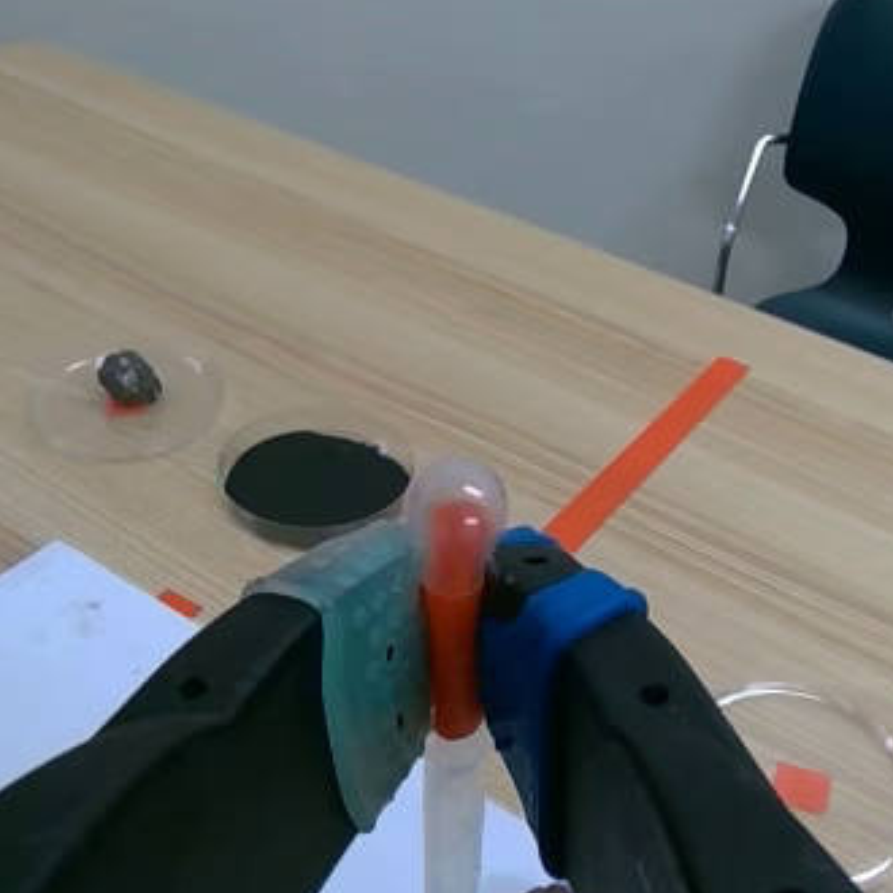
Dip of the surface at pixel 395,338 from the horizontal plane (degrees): 0
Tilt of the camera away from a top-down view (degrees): 52
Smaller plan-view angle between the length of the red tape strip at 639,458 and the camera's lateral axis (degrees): 54
